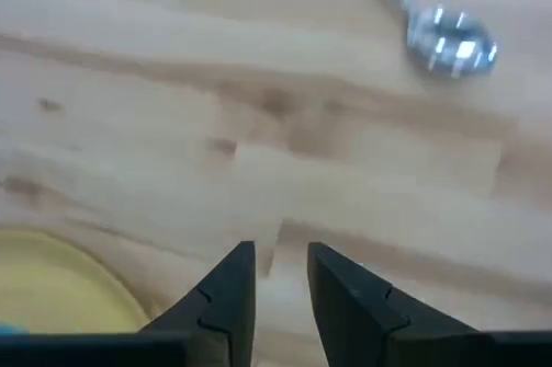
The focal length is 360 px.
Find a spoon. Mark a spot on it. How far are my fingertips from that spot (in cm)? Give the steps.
Where the fingertips would meet: at (290, 258), depth: about 10.9 cm
Spoon: at (450, 45), depth: about 26.8 cm
Ahead = object depth - fingertip depth = 26.8 - 10.9 = 15.9 cm
Right of the fingertips: about 13.7 cm
Down from the fingertips: about -13.4 cm
Straight-line distance = sqrt(ahead^2 + right^2 + down^2) = sqrt(15.9^2 + 13.7^2 + (-13.4)^2) = 24.9 cm
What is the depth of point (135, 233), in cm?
28.1
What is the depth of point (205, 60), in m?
0.28
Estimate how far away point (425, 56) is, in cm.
27.2
